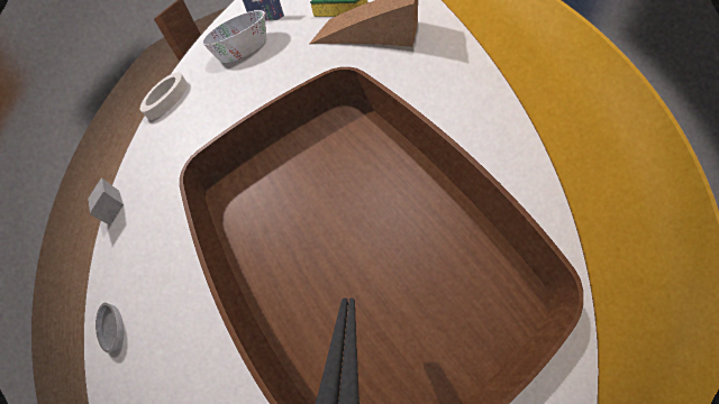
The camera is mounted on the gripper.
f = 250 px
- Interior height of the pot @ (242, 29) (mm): 51 millimeters
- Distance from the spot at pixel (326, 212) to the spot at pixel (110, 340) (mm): 323 millimeters
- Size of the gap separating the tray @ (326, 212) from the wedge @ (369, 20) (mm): 132 millimeters
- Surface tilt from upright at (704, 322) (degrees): 0 deg
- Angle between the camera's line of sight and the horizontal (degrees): 63 deg
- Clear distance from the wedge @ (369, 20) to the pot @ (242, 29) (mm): 99 millimeters
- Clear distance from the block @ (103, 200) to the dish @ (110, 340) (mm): 120 millimeters
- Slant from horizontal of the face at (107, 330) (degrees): 2 deg
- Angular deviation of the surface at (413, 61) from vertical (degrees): 90 deg
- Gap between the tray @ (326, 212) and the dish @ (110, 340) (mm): 177 millimeters
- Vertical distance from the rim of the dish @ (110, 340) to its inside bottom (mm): 9 millimeters
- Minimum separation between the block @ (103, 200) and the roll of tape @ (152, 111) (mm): 147 millimeters
